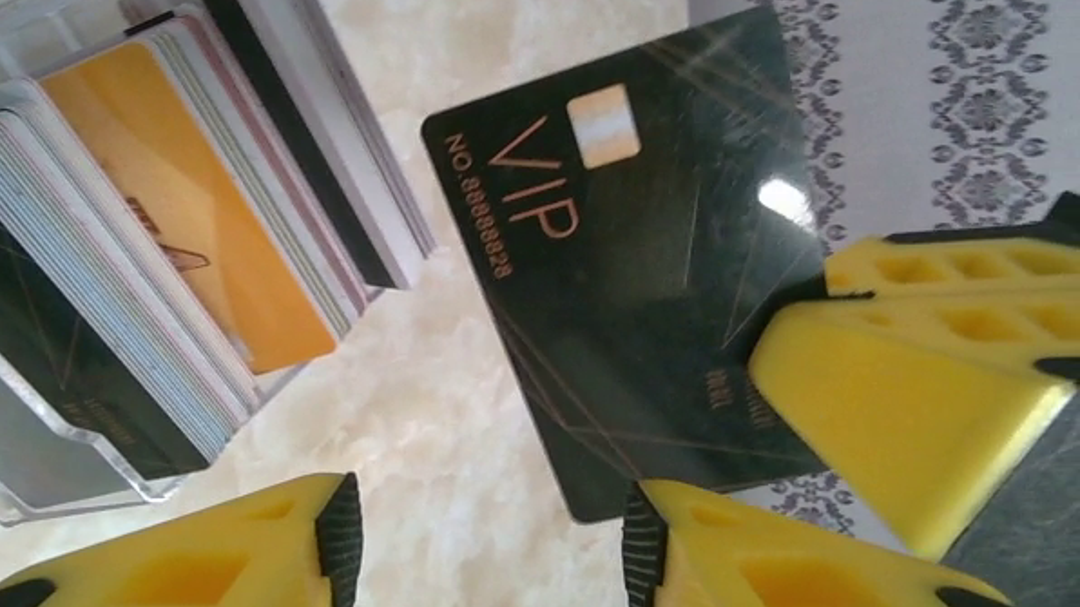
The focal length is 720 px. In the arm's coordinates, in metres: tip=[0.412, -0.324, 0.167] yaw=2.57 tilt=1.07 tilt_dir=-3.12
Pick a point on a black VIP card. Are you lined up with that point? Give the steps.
Black VIP card: pixel (627, 261)
Going straight down, the gripper lands at: (88, 424)
Error right in the image ~ 0.027 m
Error up in the image ~ 0.034 m
Image right, in the arm's axes = (cos(yaw), sin(yaw)) = (cos(2.57), sin(2.57)) = (-0.841, 0.541)
Image up, in the arm's axes = (-sin(yaw), cos(yaw)) = (-0.541, -0.841)
Move = error right * image right + error up * image up = 0.027 * (-0.841, 0.541) + 0.034 * (-0.541, -0.841) = (-0.041, -0.014) m
Goal = tip + move = (0.412, -0.324) + (-0.041, -0.014) = (0.371, -0.338) m
Length of the move = sqrt((-0.041)**2 + (-0.014)**2) = 0.043 m
Lined up (within 0.02 m)? 0.043 >= 0.02, so no
